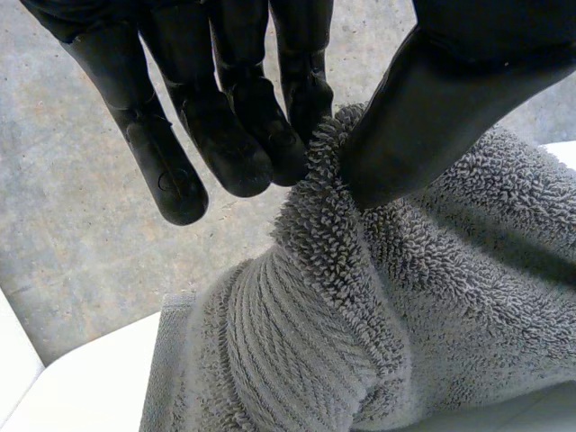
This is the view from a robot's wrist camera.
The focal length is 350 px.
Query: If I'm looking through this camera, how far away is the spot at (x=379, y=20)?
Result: About 0.754 m.
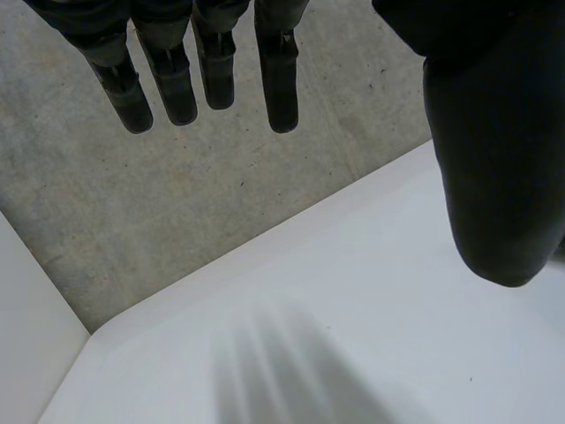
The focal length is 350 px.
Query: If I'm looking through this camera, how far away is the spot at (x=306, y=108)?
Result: About 0.640 m.
